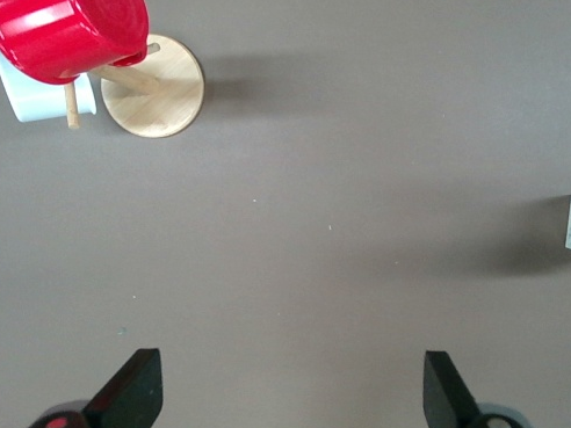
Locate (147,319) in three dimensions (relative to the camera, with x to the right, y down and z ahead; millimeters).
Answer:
(-183, 141, 618)

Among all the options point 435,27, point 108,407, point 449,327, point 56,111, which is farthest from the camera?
point 449,327

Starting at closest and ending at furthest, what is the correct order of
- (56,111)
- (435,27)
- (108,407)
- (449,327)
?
(108,407) < (56,111) < (435,27) < (449,327)

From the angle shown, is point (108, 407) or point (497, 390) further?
point (497, 390)

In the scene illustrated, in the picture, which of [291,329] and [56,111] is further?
[291,329]

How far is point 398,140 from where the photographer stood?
1.844ft

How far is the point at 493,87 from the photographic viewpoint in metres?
0.545

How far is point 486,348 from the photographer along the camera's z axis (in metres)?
0.593

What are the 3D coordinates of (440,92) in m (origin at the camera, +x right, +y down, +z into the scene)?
(0.195, -0.154, 0.550)

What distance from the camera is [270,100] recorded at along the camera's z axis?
566mm

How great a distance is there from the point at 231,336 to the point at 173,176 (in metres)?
0.226

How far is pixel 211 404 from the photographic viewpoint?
63.0cm

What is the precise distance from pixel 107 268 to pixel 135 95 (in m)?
0.228

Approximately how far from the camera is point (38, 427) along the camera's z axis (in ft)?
0.358

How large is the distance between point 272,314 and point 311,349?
7.2 centimetres

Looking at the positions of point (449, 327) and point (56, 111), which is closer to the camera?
point (56, 111)

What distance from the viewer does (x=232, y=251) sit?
0.596m

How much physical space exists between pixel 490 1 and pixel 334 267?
0.387m

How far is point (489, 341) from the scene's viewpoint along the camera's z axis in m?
0.591

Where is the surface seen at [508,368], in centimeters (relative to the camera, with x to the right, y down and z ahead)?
(30.7, 21.2, 59.5)

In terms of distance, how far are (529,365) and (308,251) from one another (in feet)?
1.131

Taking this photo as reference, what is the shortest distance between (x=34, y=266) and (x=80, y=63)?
16.14 inches

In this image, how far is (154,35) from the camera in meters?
0.553
